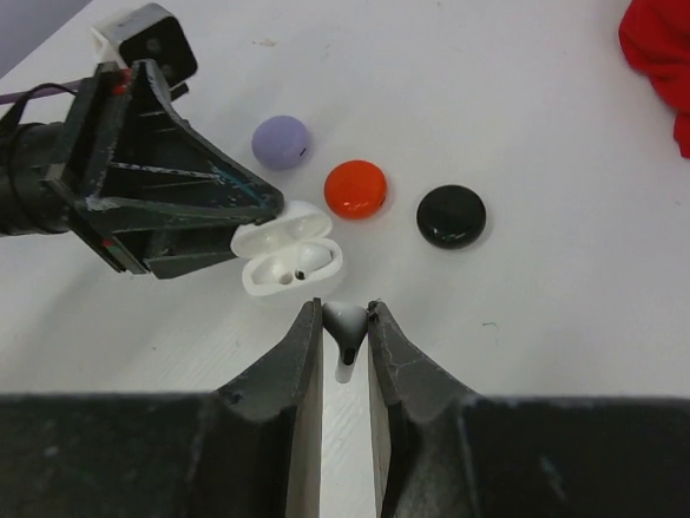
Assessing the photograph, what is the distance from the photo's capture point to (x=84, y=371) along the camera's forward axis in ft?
1.154

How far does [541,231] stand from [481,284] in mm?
59

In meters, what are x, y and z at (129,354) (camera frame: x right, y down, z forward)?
(-0.163, 0.072, 0.350)

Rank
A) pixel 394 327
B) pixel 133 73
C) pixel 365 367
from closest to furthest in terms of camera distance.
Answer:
pixel 394 327
pixel 133 73
pixel 365 367

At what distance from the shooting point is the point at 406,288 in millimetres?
326

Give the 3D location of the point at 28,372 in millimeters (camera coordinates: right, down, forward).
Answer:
(-247, 89, 362)

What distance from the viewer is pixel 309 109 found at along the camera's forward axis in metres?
0.415

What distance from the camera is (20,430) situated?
0.110ft

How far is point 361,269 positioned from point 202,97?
0.250 m

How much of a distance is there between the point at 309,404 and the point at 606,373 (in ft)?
0.867

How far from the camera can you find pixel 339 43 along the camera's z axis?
44.2cm

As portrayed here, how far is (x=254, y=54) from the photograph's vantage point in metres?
0.460

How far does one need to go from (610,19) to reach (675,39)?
0.261ft

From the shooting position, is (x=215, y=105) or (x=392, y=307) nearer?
(x=392, y=307)

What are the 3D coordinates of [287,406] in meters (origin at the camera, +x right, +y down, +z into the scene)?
(-0.009, 0.022, 0.069)

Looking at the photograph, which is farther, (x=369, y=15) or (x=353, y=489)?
(x=369, y=15)

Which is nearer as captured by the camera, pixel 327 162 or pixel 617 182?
pixel 617 182

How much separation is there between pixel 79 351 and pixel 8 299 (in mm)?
96

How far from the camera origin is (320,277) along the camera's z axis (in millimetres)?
210

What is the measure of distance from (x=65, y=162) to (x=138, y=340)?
0.192 metres

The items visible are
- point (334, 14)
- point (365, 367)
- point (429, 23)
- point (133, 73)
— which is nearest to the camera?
point (133, 73)

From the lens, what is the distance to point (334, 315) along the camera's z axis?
0.494 ft

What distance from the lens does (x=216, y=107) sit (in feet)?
1.443
